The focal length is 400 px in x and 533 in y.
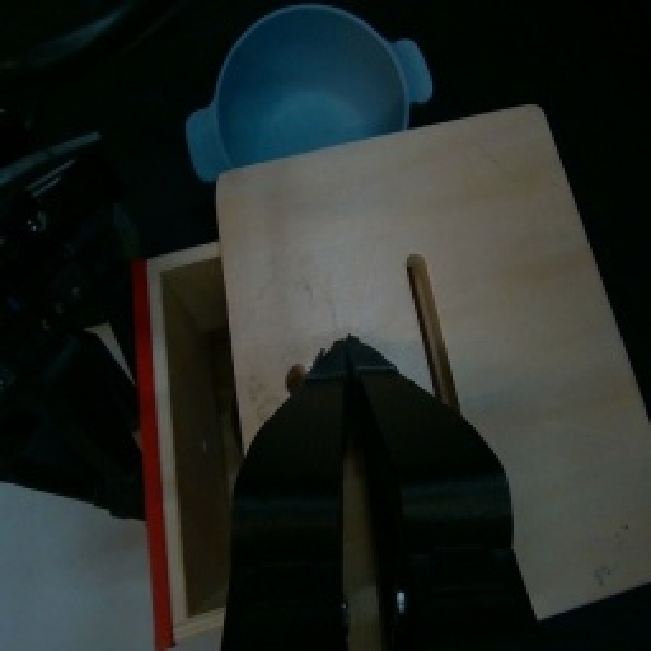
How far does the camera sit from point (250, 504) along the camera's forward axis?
0.232ft

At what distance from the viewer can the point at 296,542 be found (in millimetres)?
70

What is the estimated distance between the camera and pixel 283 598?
6.6cm

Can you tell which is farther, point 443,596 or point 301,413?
point 301,413

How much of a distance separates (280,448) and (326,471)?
0.01 m

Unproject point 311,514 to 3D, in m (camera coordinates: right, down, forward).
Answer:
(-0.002, 0.025, 0.070)

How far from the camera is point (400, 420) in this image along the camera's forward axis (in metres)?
0.09

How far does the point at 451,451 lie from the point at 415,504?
13mm

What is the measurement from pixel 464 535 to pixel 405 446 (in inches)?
0.66

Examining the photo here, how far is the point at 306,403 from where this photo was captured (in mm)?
101

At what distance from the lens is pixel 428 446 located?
0.08m

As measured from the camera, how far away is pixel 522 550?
127 mm

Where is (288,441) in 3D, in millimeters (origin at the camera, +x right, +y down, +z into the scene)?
(-8, 18, 85)

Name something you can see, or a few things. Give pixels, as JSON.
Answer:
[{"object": "blue-grey bowl", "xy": [306, 90]}, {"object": "pale wooden box", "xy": [408, 230]}]

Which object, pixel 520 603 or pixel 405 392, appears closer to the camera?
pixel 520 603

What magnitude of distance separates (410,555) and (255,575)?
0.03 metres

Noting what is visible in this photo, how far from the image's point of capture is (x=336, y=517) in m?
0.07
